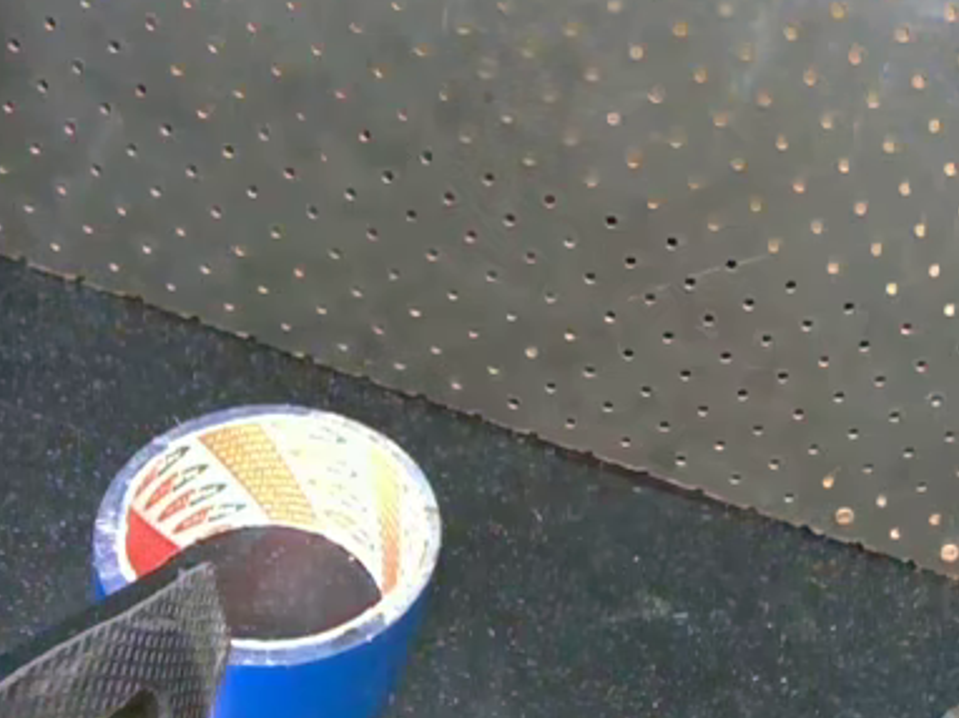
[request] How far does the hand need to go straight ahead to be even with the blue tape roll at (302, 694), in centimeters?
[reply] around 5.7 centimeters
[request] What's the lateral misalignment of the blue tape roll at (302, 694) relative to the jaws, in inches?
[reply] 2.9 inches left
